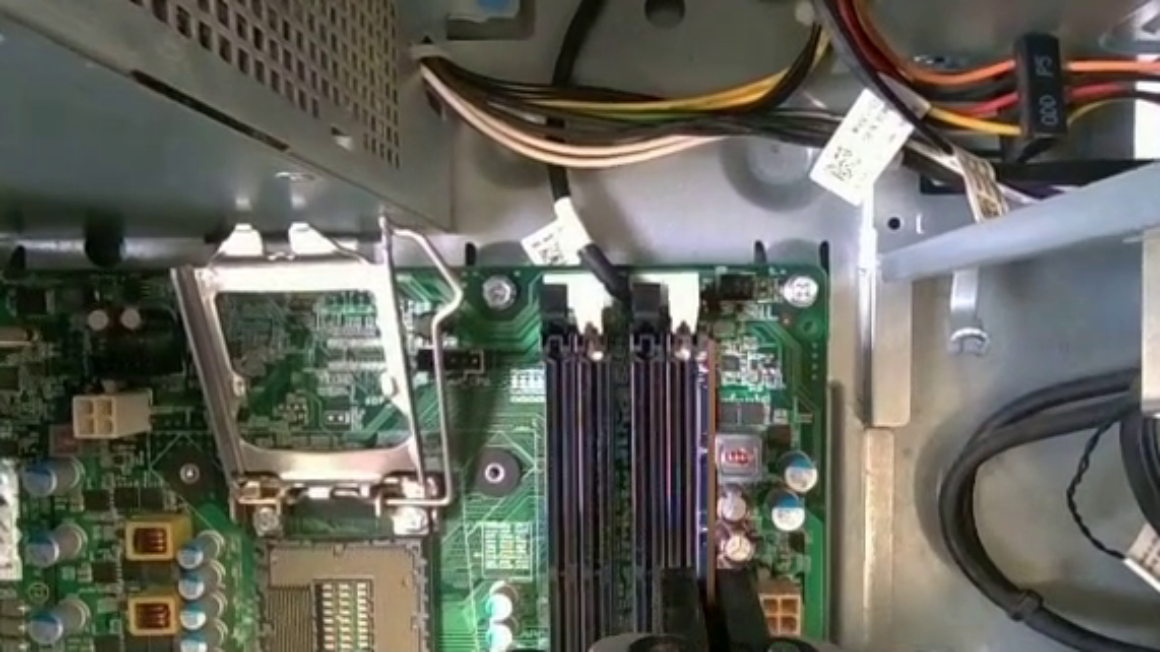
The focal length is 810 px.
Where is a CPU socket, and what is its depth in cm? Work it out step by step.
Pixel: (336, 632)
Edge pixels: (265, 623), (425, 623)
Size in the image = 425 − 265 = 160 px
True size ≈ 3.9 cm
Depth = focal length × true size / size in the image = 810 × 3.9 / 160 = 19.7 cm
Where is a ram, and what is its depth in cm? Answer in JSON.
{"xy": [710, 476], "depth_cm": 18.8}
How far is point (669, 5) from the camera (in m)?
0.20
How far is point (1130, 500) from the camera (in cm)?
20.7
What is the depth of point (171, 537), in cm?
18.7
